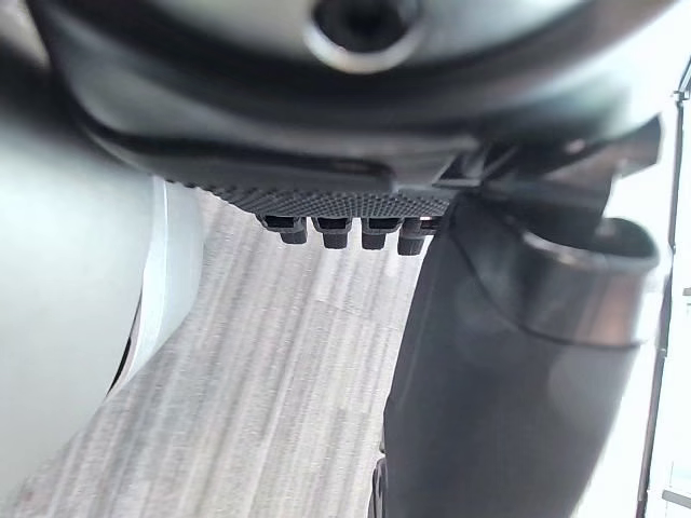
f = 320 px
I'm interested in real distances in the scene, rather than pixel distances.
Between point x=387, y=42 and point x=134, y=396, the distance is 25.3 in.
Point x=387, y=42 has a depth from the camera of 1.6 in.
When point x=263, y=48 and point x=29, y=276 are compared by camera distance, the farther is point x=29, y=276.
Comparing point x=134, y=396 with point x=62, y=221, the nearer to the camera is point x=62, y=221.
